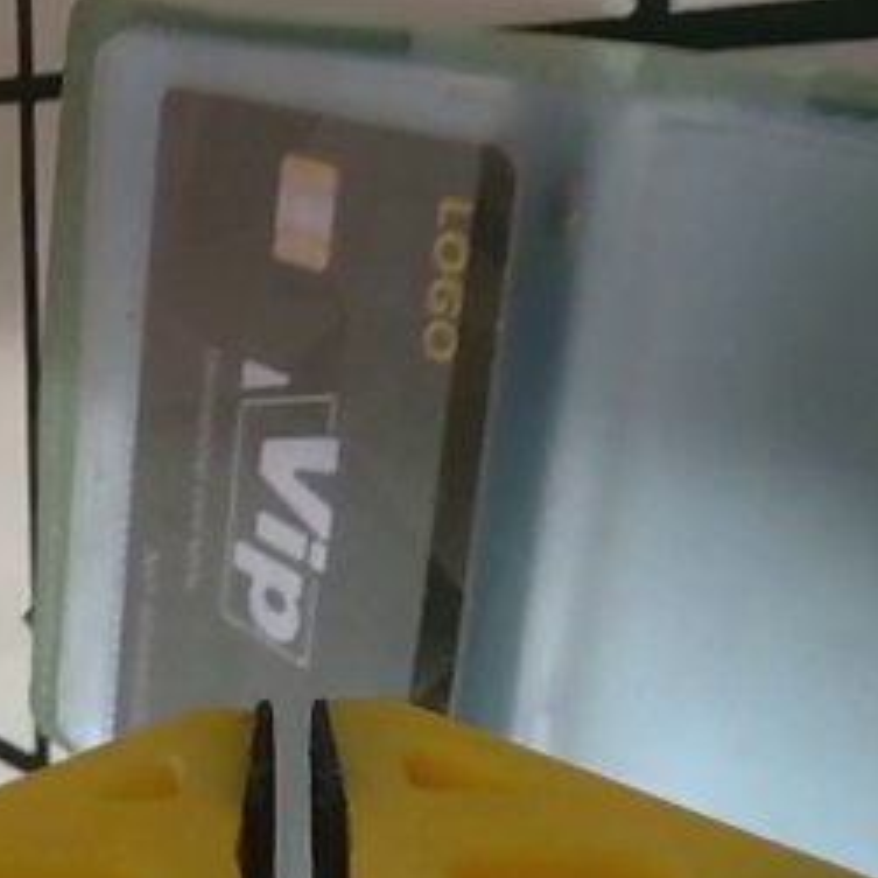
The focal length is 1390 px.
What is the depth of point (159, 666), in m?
0.170
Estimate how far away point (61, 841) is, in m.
0.071
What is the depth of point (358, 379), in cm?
14.2
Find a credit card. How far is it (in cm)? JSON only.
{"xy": [323, 288], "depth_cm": 14.5}
